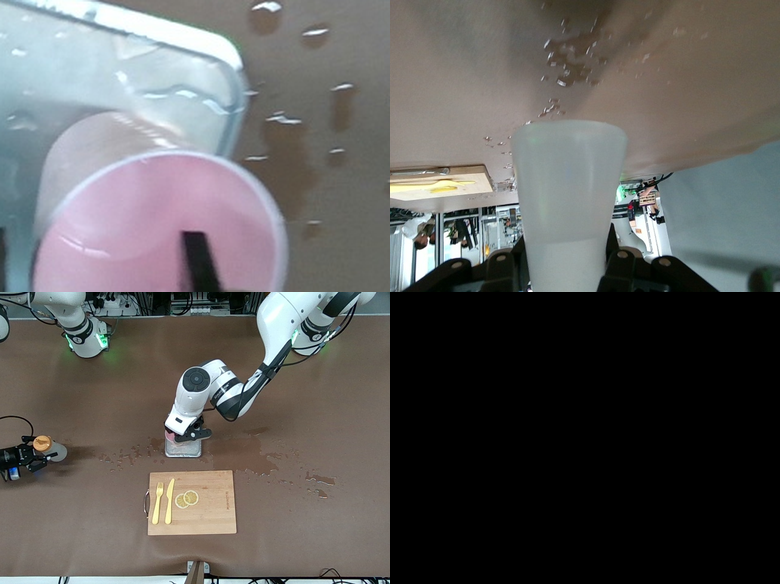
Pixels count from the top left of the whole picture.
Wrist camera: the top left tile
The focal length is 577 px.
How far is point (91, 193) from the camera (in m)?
0.225
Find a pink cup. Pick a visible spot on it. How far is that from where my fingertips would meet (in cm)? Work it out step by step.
Where the fingertips would meet: at (91, 281), depth ≈ 16.4 cm
Pink cup: at (161, 258), depth ≈ 21.2 cm
Ahead = object depth − fingertip depth = 21.2 − 16.4 = 4.8 cm
Right of the fingertips ≈ 2.3 cm
Down from the fingertips ≈ 1.0 cm
Straight-line distance = √(ahead² + right² + down²) = √(4.8² + 2.3² + 1.0²) = 5.4 cm
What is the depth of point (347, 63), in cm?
30.0
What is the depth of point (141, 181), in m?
0.223
